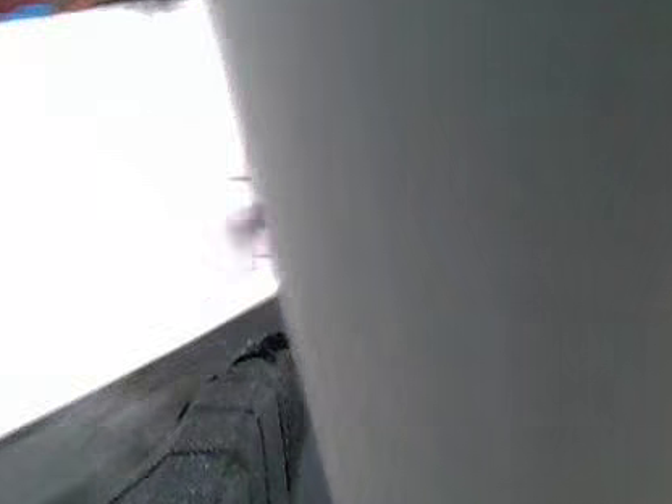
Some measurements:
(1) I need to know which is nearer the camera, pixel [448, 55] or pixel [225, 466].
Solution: pixel [448, 55]
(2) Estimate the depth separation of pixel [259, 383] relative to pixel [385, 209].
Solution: about 35 millimeters
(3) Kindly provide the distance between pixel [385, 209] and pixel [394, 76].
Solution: about 9 millimeters
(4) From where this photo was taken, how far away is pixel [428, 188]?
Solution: about 43 millimeters
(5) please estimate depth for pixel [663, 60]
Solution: about 37 millimeters
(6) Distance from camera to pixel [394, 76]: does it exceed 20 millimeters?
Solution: yep
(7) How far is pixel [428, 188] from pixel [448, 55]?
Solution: about 8 millimeters
